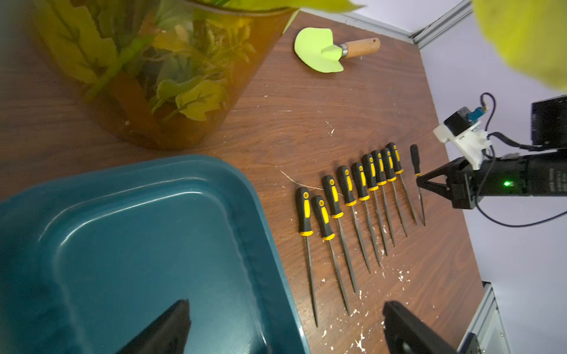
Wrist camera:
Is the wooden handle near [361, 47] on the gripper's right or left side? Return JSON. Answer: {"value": "right"}
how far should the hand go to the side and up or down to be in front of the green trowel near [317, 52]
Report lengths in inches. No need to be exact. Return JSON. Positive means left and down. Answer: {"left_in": -2, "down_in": -5}
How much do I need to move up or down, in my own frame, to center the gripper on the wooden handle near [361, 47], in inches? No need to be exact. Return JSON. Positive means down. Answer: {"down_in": -6}
